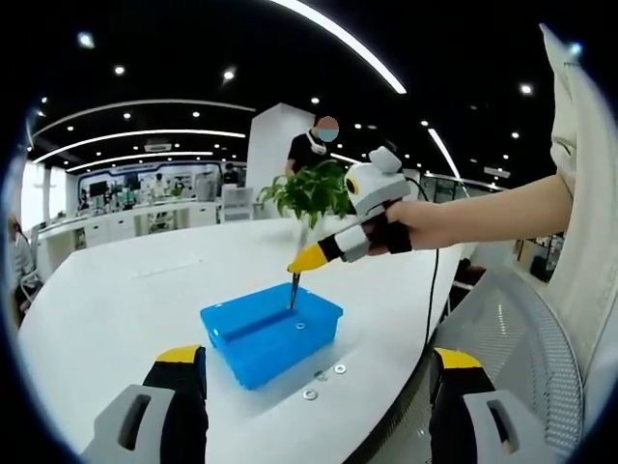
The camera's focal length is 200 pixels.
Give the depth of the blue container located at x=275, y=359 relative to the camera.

roughly 20.0 centimetres

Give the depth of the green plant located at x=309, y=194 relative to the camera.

roughly 70.9 centimetres

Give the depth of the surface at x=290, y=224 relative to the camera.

roughly 120.7 centimetres

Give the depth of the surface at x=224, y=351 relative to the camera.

roughly 17.8 centimetres

